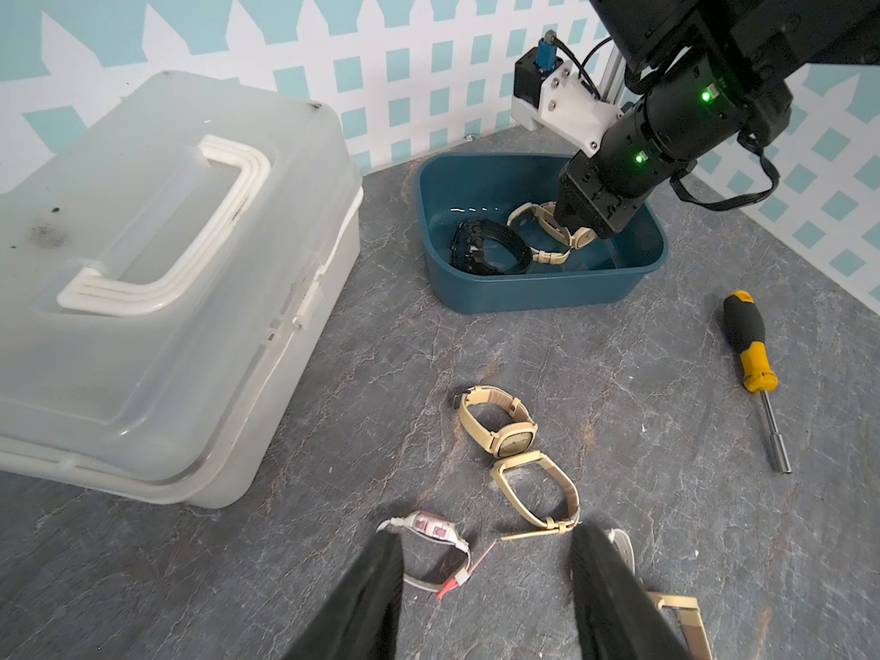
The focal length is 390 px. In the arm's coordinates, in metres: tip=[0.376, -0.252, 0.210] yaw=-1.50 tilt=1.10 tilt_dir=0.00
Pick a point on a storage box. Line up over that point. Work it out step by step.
Storage box: pixel (129, 303)
Going straight down, the gripper lands at: (440, 600)
Gap right in the image ~ -0.167 m
Gap up in the image ~ 0.108 m
Image right, in the arm's axes = (cos(yaw), sin(yaw)) = (cos(-1.50), sin(-1.50)) = (0.071, -0.997)
Image up, in the arm's axes = (-sin(yaw), cos(yaw)) = (0.997, 0.071)
Move = gap right * image right + gap up * image up = -0.167 * (0.071, -0.997) + 0.108 * (0.997, 0.071) = (0.096, 0.174) m
New position = tip + move = (0.376, -0.252) + (0.096, 0.174) = (0.472, -0.078) m
Length of the move = sqrt(0.096**2 + 0.174**2) = 0.199 m
Lined up to begin with (within 0.02 m)? 0.199 >= 0.02, so no
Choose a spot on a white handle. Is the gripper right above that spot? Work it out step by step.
White handle: pixel (95, 293)
Going straight down, the gripper lands at: (440, 600)
Gap right in the image ~ -0.184 m
Gap up in the image ~ 0.111 m
Image right, in the arm's axes = (cos(yaw), sin(yaw)) = (cos(-1.50), sin(-1.50)) = (0.071, -0.997)
Image up, in the arm's axes = (-sin(yaw), cos(yaw)) = (0.997, 0.071)
Move = gap right * image right + gap up * image up = -0.184 * (0.071, -0.997) + 0.111 * (0.997, 0.071) = (0.098, 0.191) m
New position = tip + move = (0.376, -0.252) + (0.098, 0.191) = (0.474, -0.061) m
Length of the move = sqrt(0.098**2 + 0.191**2) = 0.215 m
Lined up (within 0.02 m)? 0.215 >= 0.02, so no
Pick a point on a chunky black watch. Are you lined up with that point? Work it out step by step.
Chunky black watch: pixel (478, 228)
Going straight down, the gripper lands at: (440, 600)
Gap right in the image ~ 0.017 m
Gap up in the image ~ 0.284 m
Image right, in the arm's axes = (cos(yaw), sin(yaw)) = (cos(-1.50), sin(-1.50)) = (0.071, -0.997)
Image up, in the arm's axes = (-sin(yaw), cos(yaw)) = (0.997, 0.071)
Move = gap right * image right + gap up * image up = 0.017 * (0.071, -0.997) + 0.284 * (0.997, 0.071) = (0.284, 0.003) m
New position = tip + move = (0.376, -0.252) + (0.284, 0.003) = (0.660, -0.249) m
Length of the move = sqrt(0.284**2 + 0.003**2) = 0.284 m
Lined up (within 0.02 m)? 0.284 >= 0.02, so no
